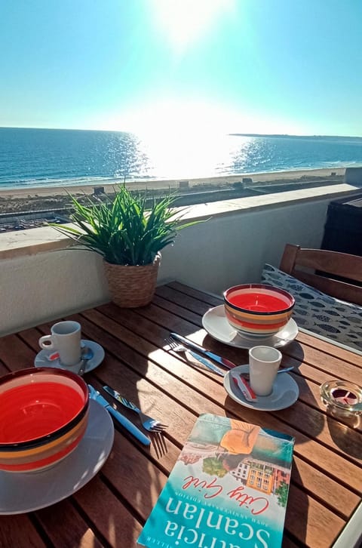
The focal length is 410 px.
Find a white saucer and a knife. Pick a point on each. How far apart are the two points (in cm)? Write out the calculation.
White saucer: at (239, 340), depth ~ 97.9 cm
Knife: at (204, 351), depth ~ 94.6 cm
Gap in the image plane ~ 8.8 cm
Depth gap = 97.9 - 94.6 = 3.3 cm
Total distance = sqrt(gap in the image plane**2 + depth gap**2) = sqrt(8.8**2 + 3.3**2) = 9.4 cm
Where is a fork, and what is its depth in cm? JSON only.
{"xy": [142, 416], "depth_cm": 74.2}
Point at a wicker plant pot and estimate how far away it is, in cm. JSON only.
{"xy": [132, 283], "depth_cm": 112.1}
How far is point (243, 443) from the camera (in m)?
0.68
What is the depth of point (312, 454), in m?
0.68
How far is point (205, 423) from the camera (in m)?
0.72
